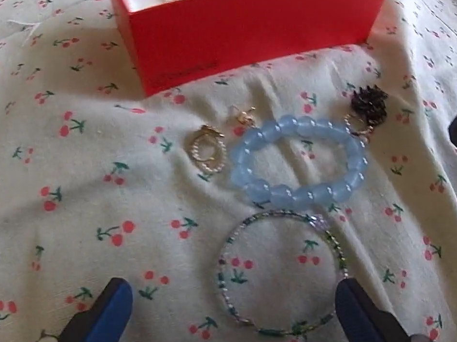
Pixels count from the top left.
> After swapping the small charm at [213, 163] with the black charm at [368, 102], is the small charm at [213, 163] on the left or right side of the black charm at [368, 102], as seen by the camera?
right
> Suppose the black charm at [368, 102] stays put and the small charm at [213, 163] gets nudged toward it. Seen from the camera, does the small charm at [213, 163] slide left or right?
right
